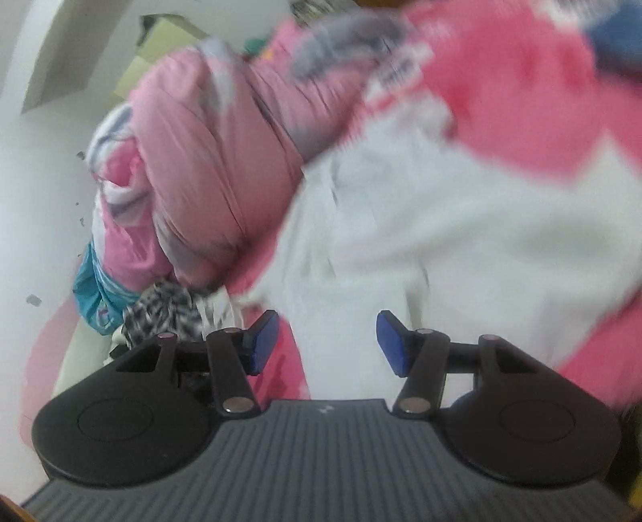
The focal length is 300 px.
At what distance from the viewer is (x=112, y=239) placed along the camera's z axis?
0.638 meters

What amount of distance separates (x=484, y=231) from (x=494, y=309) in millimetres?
73

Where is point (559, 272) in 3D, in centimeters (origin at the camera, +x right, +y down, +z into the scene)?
(17.1, 1.1, 16.9)

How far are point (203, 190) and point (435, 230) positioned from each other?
50.5 cm

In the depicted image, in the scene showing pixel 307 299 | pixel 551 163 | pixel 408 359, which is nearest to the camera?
pixel 408 359

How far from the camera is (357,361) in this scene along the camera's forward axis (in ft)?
1.037

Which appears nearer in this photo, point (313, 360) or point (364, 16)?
point (313, 360)

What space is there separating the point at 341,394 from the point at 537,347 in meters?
0.217

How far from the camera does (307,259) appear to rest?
0.531 metres

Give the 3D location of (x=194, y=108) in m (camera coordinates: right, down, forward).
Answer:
(-0.278, -0.313, 0.530)

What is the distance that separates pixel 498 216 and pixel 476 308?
0.082 meters

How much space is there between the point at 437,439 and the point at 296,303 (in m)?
0.450

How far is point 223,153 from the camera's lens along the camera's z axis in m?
0.603

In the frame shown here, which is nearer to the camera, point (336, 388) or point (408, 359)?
point (408, 359)

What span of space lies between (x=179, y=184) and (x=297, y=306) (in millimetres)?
375

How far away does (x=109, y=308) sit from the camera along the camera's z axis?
0.772 metres

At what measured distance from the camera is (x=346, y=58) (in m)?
0.690

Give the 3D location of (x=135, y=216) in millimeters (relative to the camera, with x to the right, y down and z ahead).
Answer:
(-456, -97, 603)

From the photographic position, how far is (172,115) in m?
0.520

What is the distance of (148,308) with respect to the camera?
70.6cm

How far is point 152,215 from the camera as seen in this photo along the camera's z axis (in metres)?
0.599

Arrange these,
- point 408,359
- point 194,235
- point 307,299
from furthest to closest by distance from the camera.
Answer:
point 194,235 > point 307,299 > point 408,359

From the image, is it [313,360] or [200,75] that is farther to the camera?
[200,75]
